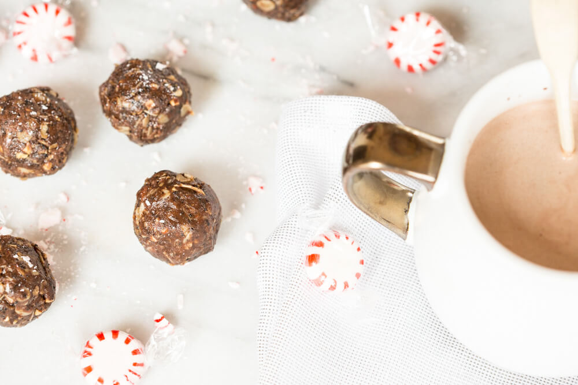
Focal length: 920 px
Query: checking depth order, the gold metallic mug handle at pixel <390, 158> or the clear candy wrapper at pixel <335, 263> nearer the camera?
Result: The gold metallic mug handle.
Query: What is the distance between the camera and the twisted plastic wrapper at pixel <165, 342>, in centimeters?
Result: 38.7cm.
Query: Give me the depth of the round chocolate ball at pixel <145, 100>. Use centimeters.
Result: 37.3cm.
